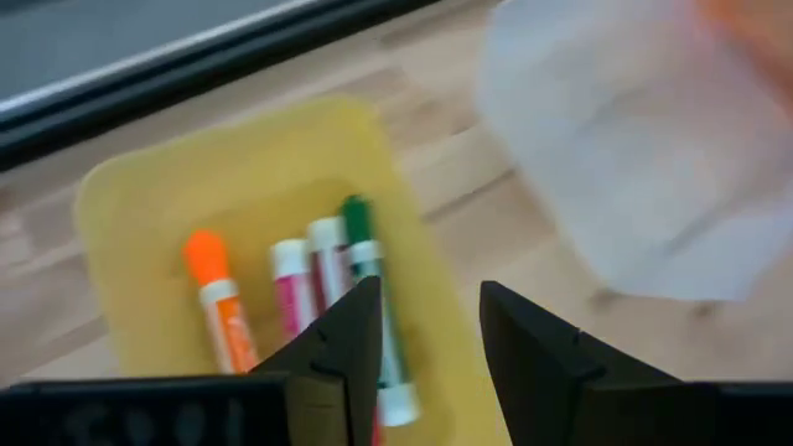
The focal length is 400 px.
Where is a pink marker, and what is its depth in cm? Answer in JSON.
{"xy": [290, 249], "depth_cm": 20.3}
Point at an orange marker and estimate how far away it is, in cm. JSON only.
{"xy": [205, 249], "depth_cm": 20.3}
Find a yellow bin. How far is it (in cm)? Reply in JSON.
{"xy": [245, 180], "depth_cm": 22.7}
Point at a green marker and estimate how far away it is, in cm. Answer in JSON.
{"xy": [398, 403], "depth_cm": 17.4}
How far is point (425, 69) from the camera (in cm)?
26.8
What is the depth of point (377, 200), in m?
0.237
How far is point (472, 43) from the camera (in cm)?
28.0
